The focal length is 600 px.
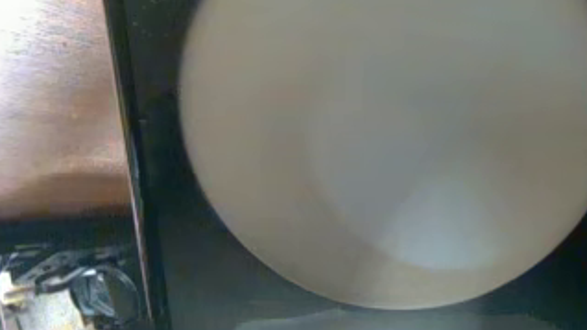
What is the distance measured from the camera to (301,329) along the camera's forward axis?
9.0cm

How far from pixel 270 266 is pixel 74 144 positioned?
345mm

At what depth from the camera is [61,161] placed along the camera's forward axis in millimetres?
420

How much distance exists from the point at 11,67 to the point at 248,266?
0.846 ft

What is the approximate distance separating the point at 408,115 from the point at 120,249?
506 millimetres

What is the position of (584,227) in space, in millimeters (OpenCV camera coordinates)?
(40, 9, 76)

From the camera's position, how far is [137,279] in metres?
0.566

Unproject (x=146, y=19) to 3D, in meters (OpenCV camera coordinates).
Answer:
(-0.017, -0.018, 0.077)

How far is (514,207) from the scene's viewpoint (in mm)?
76

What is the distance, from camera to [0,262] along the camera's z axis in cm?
48.3

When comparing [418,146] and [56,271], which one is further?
[56,271]

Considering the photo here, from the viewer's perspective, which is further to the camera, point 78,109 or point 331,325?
point 78,109

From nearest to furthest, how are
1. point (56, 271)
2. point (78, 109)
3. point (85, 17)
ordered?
point (85, 17), point (78, 109), point (56, 271)

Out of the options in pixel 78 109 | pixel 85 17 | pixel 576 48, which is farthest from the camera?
pixel 78 109

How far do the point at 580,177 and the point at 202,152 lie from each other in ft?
0.163

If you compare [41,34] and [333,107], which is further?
[41,34]

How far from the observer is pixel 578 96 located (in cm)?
7.1

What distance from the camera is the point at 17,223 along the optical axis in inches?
19.05

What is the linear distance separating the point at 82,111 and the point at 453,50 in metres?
0.327

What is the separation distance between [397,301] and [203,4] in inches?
1.85

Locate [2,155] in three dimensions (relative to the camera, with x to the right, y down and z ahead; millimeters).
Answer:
(-166, -6, 384)

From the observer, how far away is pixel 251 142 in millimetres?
79

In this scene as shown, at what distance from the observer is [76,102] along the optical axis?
357 mm
